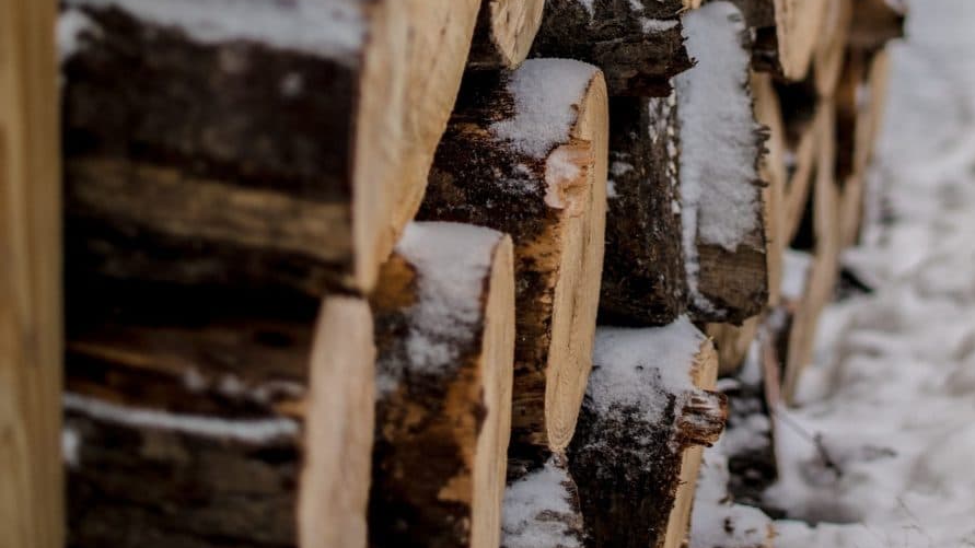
What's the range from the camera to the split log seen at [544, 213]? (in cm) Leave out the unit. Answer: 105.0
Give the depth of the round log end seen at [426, 1] relative to the camera. (in cm) Leave out the unit. Answer: 92.6
What is the distance between the camera and the spot at pixel [243, 108]? (in cm) Leave out the unit. Answer: 84.1
How far away from the viewer does the spot at pixel [108, 356] sit? (in cm) Leave out the unit. Answer: 86.6
What's the camera depth reading for the spot at pixel [308, 45]? (in cm) Leave out the unit. Answer: 84.0
What is the depth value of the spot at pixel [216, 95]? (in cm) Leave out the unit. Answer: 84.1
Estimate the true distance between the split log seen at [544, 213] and the round log end seen at [426, 1]. (in cm) Leave out the unit. Answer: 16.5
